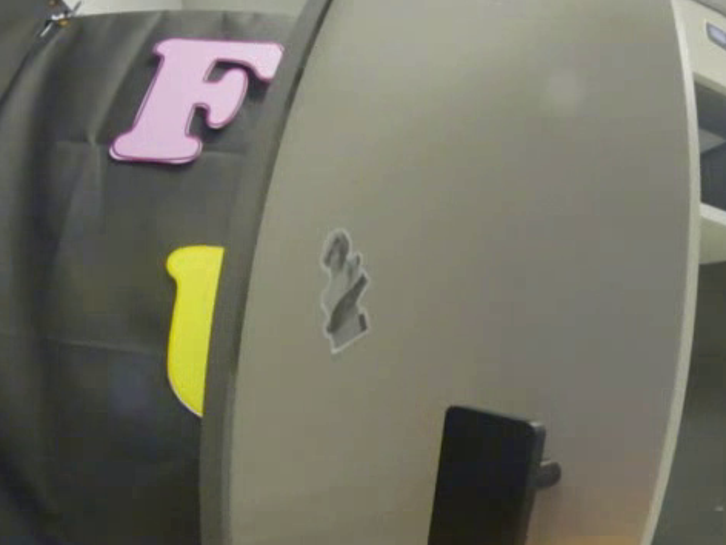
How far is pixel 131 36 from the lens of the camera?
72.3 cm

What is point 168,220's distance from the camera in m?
0.648

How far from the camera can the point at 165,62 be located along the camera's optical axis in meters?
0.712

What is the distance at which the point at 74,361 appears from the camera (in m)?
0.594

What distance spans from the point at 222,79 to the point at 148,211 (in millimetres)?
265

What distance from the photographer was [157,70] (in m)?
0.709

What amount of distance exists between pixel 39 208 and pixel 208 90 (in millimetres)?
332

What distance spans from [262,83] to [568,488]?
75.6cm

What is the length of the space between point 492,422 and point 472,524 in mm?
30

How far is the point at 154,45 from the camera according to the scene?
0.721 metres

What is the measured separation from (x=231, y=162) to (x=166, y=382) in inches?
13.77

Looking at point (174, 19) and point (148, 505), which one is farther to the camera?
point (174, 19)

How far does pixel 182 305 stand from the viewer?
615mm

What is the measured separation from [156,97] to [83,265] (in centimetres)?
31.2

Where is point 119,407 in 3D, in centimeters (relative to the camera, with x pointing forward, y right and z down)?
(58.2, -33.5, 18.9)

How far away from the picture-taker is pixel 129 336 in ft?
1.987

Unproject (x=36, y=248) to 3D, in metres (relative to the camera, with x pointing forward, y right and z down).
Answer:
(0.630, -0.501, -0.059)

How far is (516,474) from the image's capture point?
101mm

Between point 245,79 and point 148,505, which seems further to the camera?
point 245,79

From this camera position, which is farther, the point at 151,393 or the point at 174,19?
the point at 174,19

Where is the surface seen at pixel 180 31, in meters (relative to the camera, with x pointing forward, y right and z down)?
(0.735, -0.339, -0.488)
